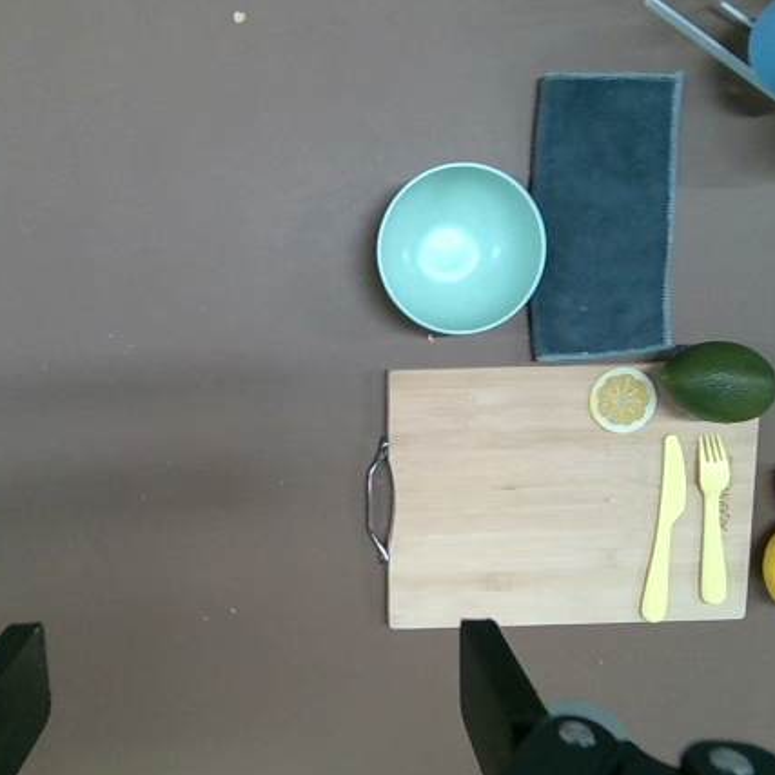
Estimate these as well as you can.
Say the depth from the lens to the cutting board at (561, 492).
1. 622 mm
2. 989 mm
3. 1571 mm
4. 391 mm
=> 1
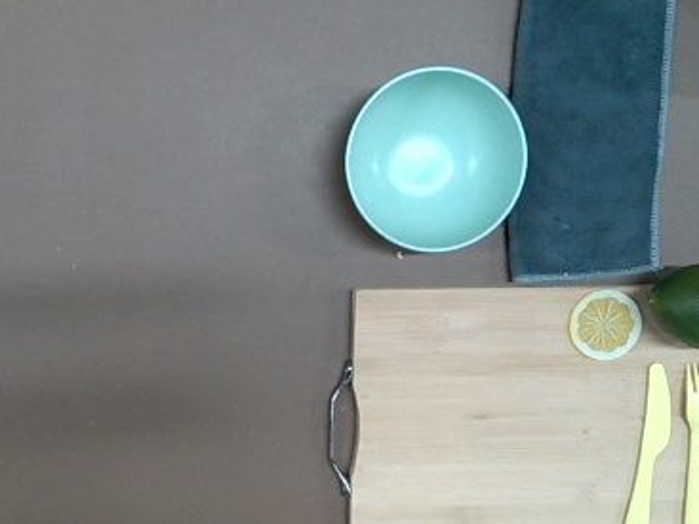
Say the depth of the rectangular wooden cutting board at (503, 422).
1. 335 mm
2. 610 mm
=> 2
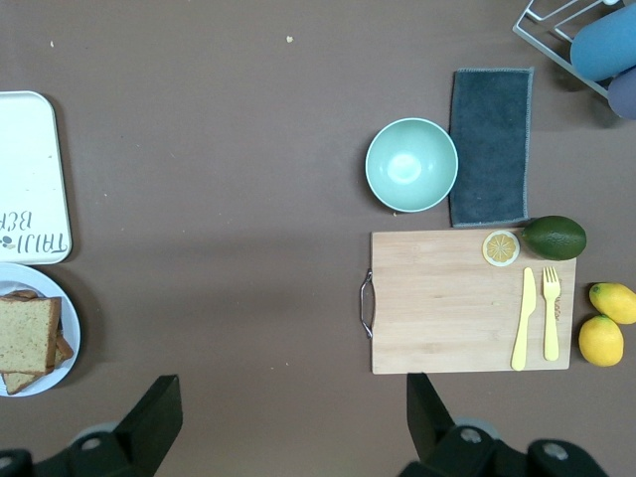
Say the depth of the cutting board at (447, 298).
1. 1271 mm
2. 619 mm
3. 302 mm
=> 2
